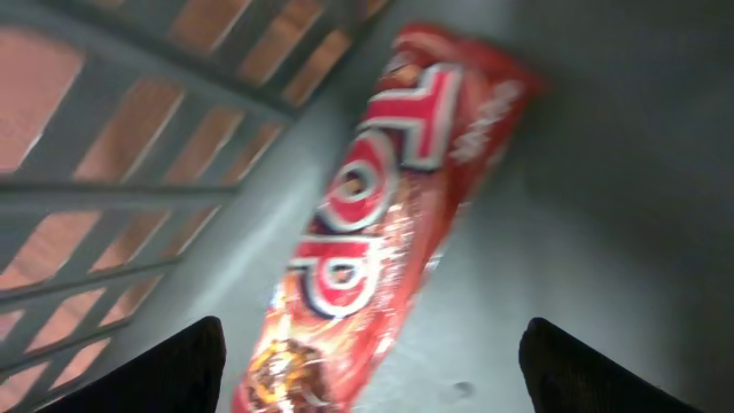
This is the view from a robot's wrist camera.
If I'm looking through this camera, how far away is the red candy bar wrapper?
about 11.0 cm
